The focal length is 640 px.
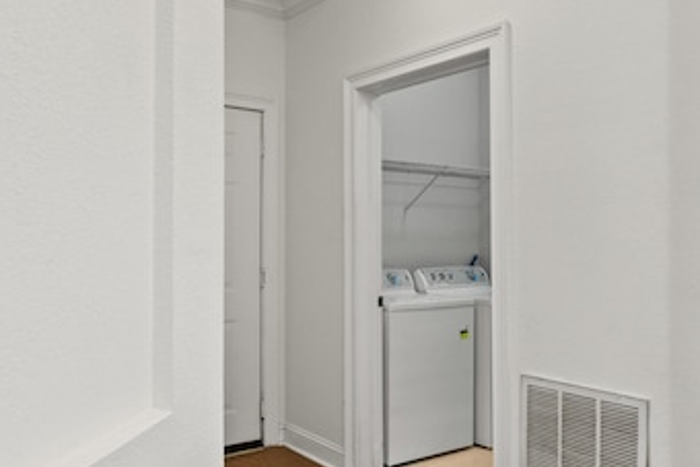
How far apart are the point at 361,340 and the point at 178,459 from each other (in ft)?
6.45

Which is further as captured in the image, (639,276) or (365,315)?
(365,315)

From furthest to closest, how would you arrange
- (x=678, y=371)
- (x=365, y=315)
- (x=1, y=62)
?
(x=365, y=315), (x=678, y=371), (x=1, y=62)

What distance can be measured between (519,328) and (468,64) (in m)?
1.22

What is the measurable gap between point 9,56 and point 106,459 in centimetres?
76

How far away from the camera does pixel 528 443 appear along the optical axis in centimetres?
263

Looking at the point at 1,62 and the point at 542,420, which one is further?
the point at 542,420

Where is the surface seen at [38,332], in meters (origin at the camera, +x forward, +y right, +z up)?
(1.10, -0.55, -0.17)

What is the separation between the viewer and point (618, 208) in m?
2.32

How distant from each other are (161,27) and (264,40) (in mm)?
2509

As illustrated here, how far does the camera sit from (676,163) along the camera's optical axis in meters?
2.14

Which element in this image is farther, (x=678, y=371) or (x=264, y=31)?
(x=264, y=31)

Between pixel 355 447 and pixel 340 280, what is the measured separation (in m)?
0.89

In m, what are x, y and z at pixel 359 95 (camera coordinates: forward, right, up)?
(3.48, 0.04, 0.75)

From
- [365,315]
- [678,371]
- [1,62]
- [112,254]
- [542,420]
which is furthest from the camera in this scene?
[365,315]

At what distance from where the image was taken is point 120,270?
1389 mm

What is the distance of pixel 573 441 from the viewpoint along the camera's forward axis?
2.46 m

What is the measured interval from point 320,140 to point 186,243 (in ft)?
7.21

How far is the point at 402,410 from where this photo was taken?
359 cm

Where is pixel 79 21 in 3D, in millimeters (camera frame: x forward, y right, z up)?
(1231, -540, 422)

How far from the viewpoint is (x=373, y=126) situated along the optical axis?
11.6ft

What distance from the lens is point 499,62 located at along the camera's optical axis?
106 inches

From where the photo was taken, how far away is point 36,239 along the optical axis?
1098 millimetres
